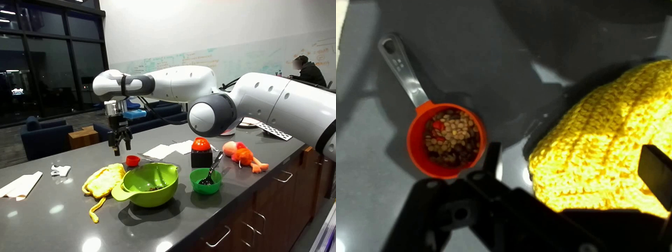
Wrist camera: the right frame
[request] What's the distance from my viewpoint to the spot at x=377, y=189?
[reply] About 26.3 cm.
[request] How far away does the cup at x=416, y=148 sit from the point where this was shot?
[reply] About 22.5 cm.
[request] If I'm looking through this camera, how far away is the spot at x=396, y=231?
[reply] I'd say 8.5 cm.
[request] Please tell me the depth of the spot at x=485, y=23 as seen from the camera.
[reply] Estimated at 23.3 cm.
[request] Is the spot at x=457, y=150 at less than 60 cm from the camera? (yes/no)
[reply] Yes
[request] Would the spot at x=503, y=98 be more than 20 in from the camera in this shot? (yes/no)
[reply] No
